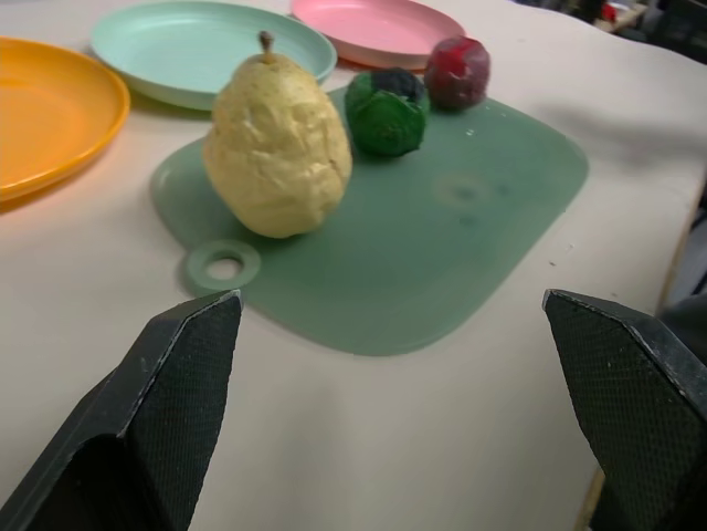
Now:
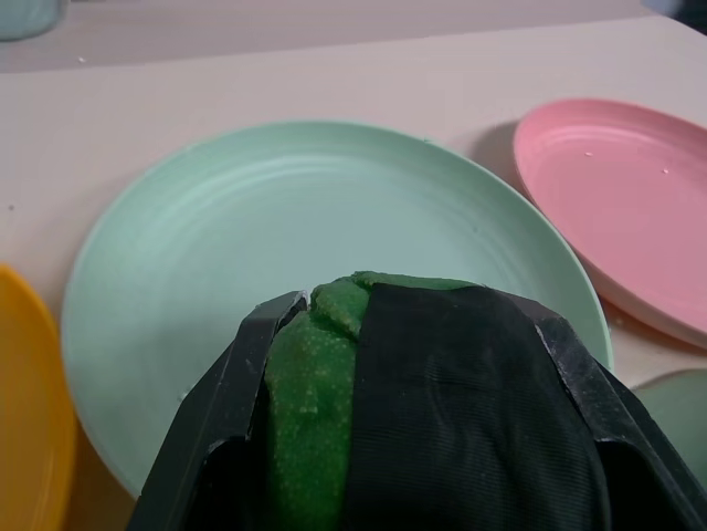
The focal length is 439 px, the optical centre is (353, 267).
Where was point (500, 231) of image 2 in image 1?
[294, 38]
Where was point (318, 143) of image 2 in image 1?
[190, 14]
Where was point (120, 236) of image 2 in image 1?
[104, 44]
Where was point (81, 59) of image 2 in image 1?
out of view
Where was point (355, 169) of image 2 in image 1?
[213, 26]
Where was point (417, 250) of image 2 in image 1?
[254, 51]
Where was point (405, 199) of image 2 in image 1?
[244, 35]
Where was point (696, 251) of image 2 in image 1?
[400, 45]
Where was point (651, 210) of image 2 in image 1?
[378, 35]
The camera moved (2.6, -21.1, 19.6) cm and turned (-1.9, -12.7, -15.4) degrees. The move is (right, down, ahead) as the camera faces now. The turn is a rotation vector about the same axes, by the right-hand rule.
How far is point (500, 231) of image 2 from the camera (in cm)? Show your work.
In image 1: (294, 38)
Lens distortion: small
Without the rotation = (294, 38) rotated by (1.9, 12.7, 15.4) degrees = (457, 22)
Parallax in y = 22 - 231 = -209 px
Pixels from centre = 22 - 267 = -245 px
Depth = (focal length * move down - pixels from centre * move ahead) / parallax = (439 * (-21.1) - (-245) * 19.6) / (-209) = (-9262.9 - (-4802)) / (-209) = -4460.9 / (-209) = 21.3 cm
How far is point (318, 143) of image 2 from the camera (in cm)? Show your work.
In image 1: (190, 14)
Lens distortion: small
Without the rotation = (190, 14) rotated by (1.9, 12.7, 15.4) degrees = (363, -16)
Parallax in y = -16 - 143 = -159 px
Pixels from centre = -16 - 267 = -283 px
Depth = (focal length * move down - pixels from centre * move ahead) / parallax = (439 * (-21.1) - (-283) * 19.6) / (-159) = (-9262.9 - (-5546.8)) / (-159) = -3716.1 / (-159) = 23.4 cm
